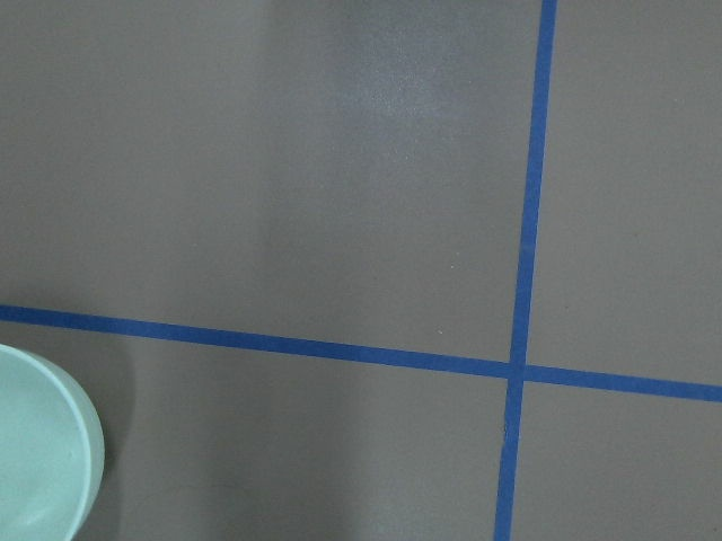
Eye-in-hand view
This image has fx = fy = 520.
- Say how far the surface at (642, 433) is from the surface at (552, 508). In cm, please. Answer in JSON.
- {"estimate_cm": 7.4}
- I'd like the distance from the camera to the surface at (609, 215). In cm, please. Answer in JSON.
- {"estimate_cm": 33.8}
- How far apart are the surface at (137, 151) and the surface at (345, 227) in real space, point to point? In cm, please. Answer in JSON.
- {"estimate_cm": 14.7}
